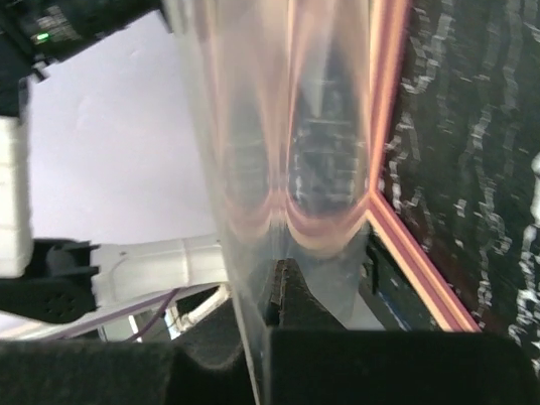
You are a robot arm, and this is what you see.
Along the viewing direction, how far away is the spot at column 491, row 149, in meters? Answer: 0.282 meters
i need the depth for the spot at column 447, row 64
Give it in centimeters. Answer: 29.9 centimeters
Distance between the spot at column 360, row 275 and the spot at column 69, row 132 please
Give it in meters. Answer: 0.537 meters
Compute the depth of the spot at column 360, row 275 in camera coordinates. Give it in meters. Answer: 0.604 meters
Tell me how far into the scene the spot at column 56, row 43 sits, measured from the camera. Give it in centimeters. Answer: 39.7 centimeters
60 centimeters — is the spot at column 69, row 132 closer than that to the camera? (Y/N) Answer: N
